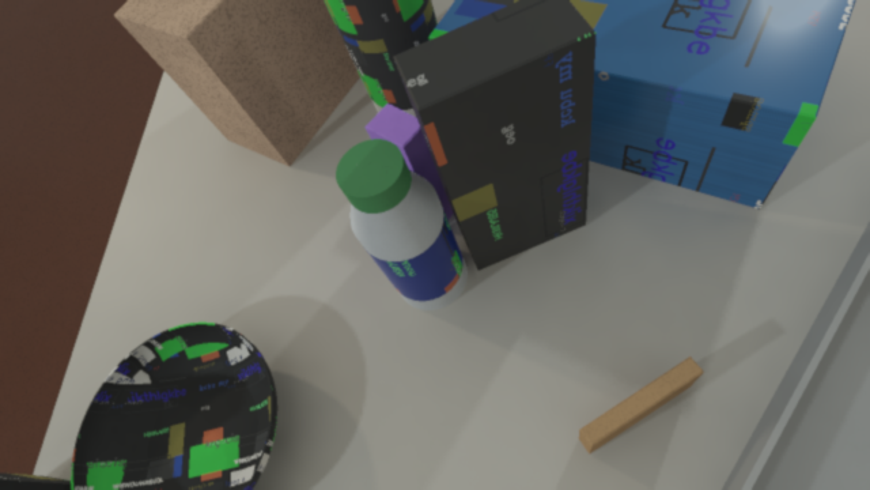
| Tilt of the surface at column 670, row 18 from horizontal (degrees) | 0 |
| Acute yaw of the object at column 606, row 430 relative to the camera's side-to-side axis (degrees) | 29 |
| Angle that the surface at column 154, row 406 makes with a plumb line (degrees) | 59 |
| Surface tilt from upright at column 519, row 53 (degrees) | 90 |
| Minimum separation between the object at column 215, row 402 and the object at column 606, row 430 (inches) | 5.9 |
